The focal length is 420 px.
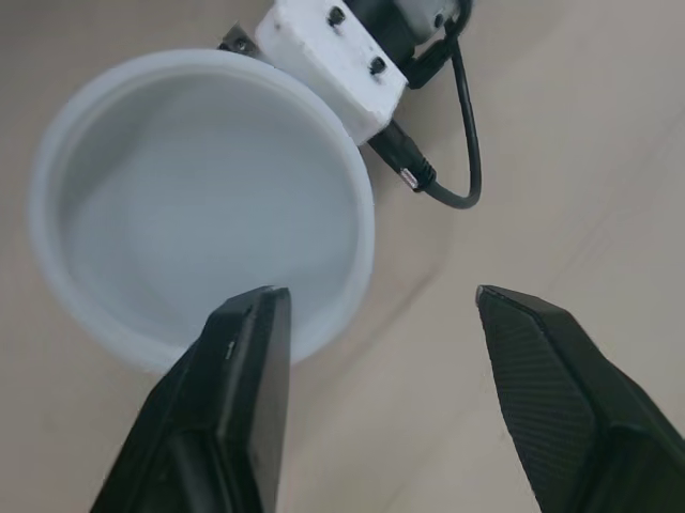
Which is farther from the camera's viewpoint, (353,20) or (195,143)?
(353,20)

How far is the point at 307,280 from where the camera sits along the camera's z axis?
4.12 inches

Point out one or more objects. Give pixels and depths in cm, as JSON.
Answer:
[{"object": "lid", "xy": [194, 214], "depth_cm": 10.0}]

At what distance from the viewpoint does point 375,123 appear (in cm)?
13.7

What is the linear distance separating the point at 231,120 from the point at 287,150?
0.014 metres

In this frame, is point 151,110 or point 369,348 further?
point 369,348

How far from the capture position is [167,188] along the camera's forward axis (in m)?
0.097

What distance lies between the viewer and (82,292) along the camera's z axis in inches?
3.46

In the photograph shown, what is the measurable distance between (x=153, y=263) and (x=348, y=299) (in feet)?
0.154

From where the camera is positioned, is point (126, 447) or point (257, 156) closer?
point (126, 447)

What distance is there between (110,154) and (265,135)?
32 mm

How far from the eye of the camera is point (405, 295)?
0.919 feet

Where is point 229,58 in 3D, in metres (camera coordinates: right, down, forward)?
(-0.022, -0.038, 0.078)

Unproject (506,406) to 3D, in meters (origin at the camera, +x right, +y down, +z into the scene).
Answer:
(0.034, 0.031, 0.087)

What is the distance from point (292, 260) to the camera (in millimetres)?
104

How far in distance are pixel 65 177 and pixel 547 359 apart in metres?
0.094

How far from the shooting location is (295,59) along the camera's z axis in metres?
0.127

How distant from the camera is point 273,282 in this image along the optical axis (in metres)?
0.106
